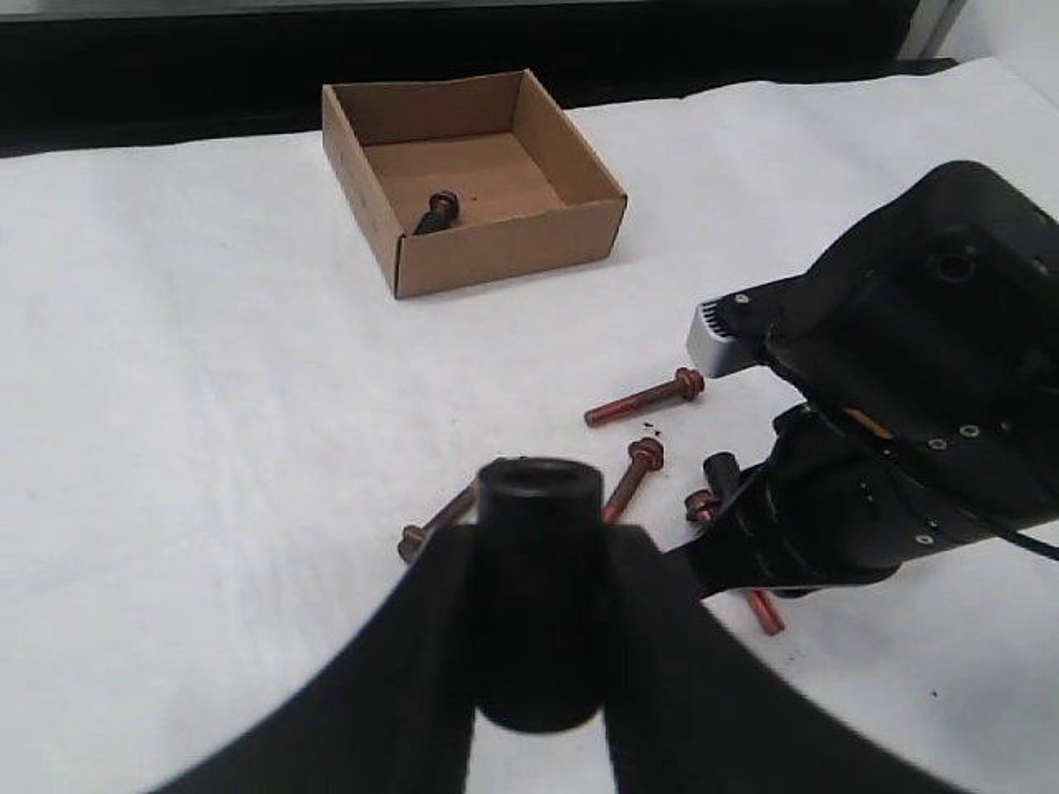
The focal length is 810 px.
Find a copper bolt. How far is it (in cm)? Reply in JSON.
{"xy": [646, 454], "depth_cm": 42.0}
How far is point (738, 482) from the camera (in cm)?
40.4
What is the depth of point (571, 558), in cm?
10.5
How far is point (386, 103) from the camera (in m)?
0.549
